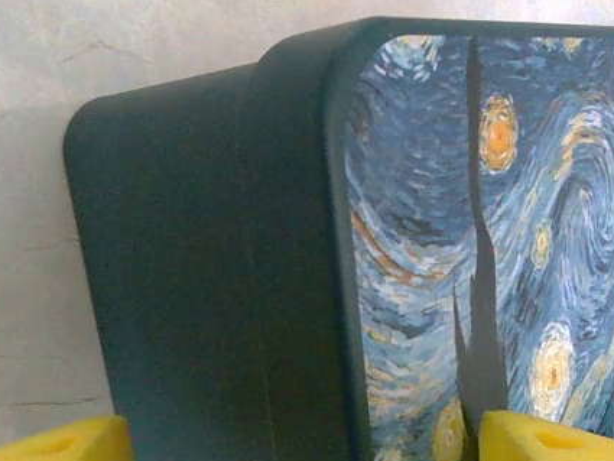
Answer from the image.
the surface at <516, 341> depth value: 0.100 m.
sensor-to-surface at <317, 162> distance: 0.064 m.
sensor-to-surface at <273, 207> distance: 0.070 m.
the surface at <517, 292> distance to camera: 0.099 m.
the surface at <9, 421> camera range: 0.110 m.
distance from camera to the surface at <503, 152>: 0.091 m.
